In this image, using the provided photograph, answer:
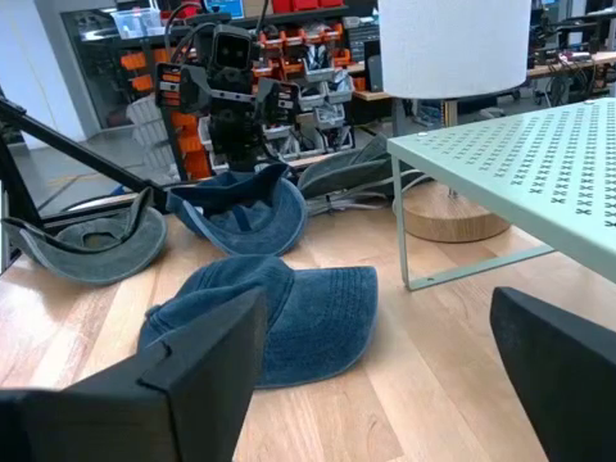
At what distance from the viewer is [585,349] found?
6.8 cm

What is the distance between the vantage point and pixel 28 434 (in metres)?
0.04

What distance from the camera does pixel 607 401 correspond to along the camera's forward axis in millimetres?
63

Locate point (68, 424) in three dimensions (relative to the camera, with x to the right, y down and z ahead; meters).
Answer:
(-0.023, 0.019, 0.042)

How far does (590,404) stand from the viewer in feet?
0.22

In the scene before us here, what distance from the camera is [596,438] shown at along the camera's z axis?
0.216ft

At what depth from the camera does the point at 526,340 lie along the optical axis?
85mm

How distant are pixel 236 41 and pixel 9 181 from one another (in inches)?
17.87

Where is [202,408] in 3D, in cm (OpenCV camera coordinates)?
(-1.8, 3.0, 7.0)

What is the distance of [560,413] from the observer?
7.5 cm

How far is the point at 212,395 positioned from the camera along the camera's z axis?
7.4cm

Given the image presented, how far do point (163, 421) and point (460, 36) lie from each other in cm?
43.1

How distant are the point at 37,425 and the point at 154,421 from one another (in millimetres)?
20

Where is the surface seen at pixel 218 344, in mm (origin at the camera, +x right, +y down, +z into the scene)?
(-16, 20, 76)

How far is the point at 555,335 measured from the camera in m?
0.08
